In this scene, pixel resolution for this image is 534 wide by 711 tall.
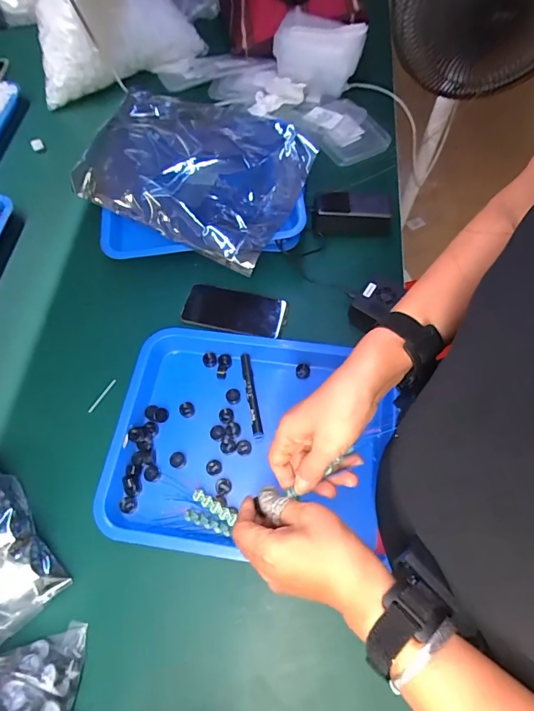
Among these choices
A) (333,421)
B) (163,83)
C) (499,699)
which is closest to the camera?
(499,699)

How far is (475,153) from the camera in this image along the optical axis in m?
1.59

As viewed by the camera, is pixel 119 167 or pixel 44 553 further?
pixel 119 167

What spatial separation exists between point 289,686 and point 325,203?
0.67m

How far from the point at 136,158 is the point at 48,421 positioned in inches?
17.61

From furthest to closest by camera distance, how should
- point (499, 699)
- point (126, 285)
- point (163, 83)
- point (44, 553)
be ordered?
point (163, 83)
point (126, 285)
point (44, 553)
point (499, 699)

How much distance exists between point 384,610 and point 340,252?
58.5cm

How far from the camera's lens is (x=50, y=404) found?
0.60m

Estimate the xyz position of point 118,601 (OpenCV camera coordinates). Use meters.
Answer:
(-0.197, 0.327, 0.540)

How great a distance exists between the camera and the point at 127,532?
0.50 meters

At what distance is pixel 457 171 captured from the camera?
5.205 feet

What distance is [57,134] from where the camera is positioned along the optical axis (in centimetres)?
81.3

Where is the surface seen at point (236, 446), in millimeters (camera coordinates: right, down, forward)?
(-42, 126, 565)

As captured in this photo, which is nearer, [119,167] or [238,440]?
[238,440]

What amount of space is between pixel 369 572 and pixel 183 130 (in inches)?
27.54

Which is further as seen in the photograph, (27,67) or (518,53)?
(27,67)

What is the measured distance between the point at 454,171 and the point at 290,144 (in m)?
1.20

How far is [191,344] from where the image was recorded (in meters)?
0.63

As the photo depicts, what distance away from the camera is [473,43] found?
2.086 ft

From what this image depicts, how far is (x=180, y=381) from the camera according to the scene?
0.61m

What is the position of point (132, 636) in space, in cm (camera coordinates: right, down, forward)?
(-17.2, 36.1, 52.3)

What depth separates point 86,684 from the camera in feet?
1.57

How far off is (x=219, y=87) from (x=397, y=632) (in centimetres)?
92.6
